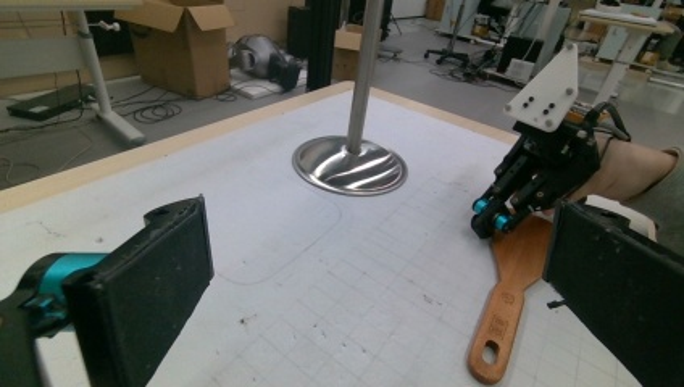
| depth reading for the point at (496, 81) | 3.31 meters |
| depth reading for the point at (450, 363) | 0.24 meters |
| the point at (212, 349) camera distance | 0.23 meters |
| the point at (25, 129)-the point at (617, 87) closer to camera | the point at (25, 129) |
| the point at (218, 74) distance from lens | 2.21 meters |
